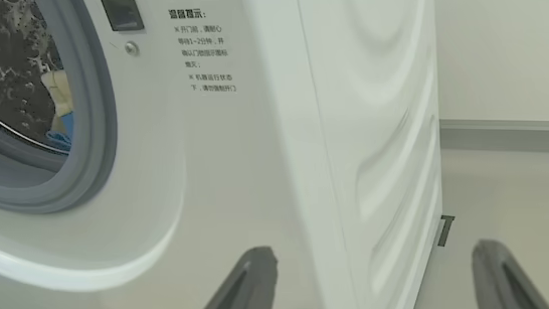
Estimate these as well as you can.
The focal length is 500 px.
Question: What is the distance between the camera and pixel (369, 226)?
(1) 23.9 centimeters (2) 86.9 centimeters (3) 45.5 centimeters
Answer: (3)

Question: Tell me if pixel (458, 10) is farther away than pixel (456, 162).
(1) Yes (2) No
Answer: (2)

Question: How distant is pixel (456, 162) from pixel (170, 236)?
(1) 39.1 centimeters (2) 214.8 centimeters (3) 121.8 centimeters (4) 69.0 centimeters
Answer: (4)

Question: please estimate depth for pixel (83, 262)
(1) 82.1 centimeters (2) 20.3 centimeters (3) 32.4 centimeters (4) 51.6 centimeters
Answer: (4)

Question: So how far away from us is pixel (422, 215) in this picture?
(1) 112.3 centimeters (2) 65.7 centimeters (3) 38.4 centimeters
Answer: (2)

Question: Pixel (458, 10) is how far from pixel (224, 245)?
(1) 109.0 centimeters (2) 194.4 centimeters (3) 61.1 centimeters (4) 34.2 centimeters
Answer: (3)

